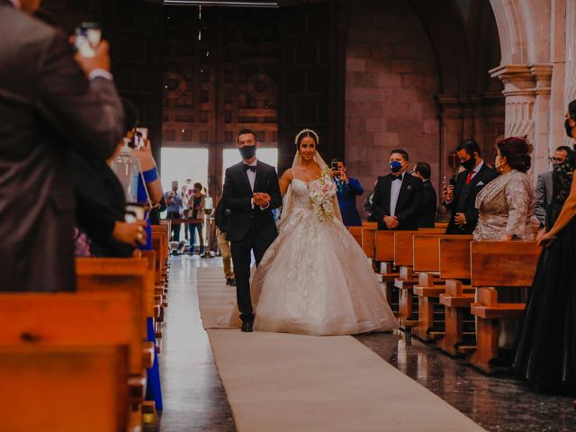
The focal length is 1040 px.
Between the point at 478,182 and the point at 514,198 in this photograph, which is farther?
the point at 478,182

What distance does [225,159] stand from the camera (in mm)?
22500

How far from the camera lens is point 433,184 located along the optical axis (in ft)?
65.9

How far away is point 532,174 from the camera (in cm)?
1230

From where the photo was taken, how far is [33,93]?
253 cm

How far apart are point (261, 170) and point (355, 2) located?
11339 millimetres

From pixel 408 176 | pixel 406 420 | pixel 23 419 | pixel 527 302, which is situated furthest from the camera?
pixel 408 176

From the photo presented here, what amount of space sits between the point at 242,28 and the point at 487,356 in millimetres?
15724

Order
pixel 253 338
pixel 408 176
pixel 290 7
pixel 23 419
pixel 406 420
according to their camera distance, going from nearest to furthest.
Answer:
pixel 23 419, pixel 406 420, pixel 253 338, pixel 408 176, pixel 290 7

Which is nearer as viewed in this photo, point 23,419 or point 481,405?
point 23,419

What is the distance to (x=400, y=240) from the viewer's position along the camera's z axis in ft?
32.5

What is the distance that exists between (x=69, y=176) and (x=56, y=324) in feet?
1.64

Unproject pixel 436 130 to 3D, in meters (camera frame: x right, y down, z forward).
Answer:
(2.91, -1.67, 20.41)

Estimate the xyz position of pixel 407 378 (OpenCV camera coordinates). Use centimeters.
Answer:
(78, 107, 682)

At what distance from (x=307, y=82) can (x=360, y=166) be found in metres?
1.96

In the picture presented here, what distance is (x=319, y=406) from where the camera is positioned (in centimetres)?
587

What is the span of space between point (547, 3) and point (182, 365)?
24.4 ft

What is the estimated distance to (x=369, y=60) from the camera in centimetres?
2030

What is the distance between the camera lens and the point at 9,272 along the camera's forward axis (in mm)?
2592

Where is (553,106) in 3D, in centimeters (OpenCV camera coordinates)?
(308, -127, 1204)

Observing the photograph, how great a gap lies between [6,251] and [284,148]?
17.3 meters

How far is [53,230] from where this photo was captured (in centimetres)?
263

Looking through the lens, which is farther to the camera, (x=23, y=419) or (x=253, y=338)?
(x=253, y=338)
